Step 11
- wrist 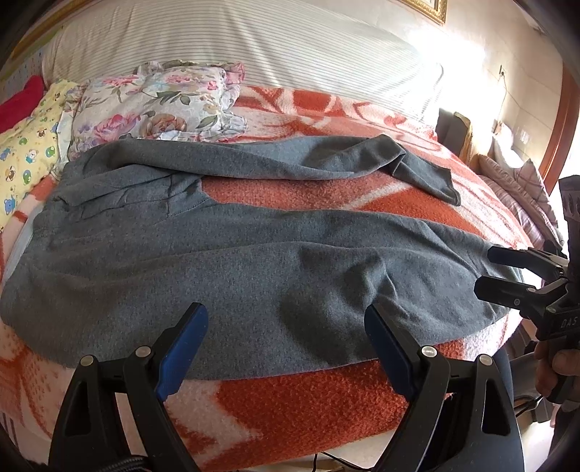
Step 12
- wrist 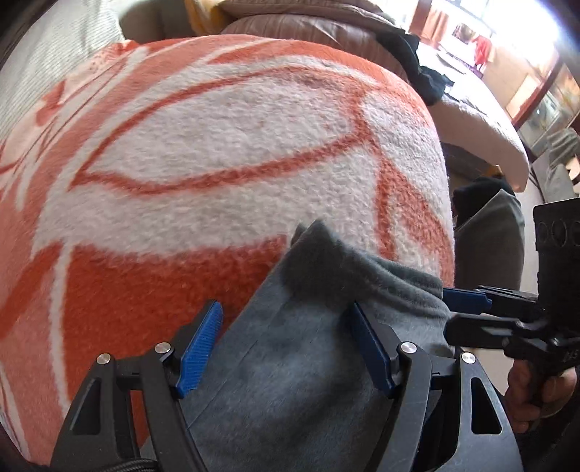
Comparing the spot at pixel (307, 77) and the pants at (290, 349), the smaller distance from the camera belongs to the pants at (290, 349).
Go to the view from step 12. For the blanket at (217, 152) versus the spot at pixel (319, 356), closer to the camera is the spot at pixel (319, 356).
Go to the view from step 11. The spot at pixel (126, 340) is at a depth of 14.3 centimeters.
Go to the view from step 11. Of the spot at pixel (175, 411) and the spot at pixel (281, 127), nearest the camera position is the spot at pixel (175, 411).
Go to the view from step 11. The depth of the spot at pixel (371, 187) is 33.5 centimeters.
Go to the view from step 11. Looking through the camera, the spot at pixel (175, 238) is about 22.3 centimeters away.
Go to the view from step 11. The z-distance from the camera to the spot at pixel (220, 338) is 16.9 centimeters.
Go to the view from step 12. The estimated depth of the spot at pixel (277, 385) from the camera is 9.9 centimeters.
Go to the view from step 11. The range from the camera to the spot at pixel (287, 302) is 19.3 centimeters.
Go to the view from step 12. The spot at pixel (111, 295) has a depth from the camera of 11.5 centimeters.
